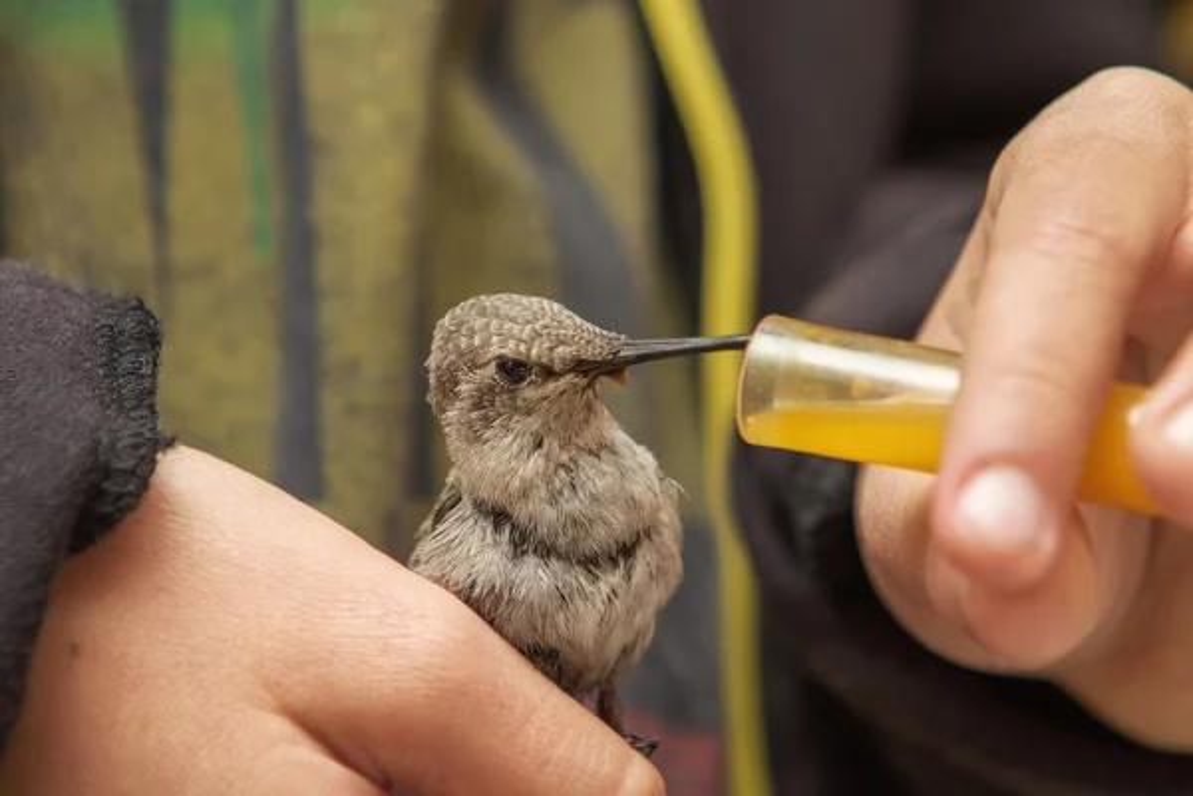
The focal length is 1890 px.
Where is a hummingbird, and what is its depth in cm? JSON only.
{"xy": [551, 492], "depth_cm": 20.6}
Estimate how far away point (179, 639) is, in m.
0.184
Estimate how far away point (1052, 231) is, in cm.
19.0
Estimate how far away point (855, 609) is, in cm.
26.3
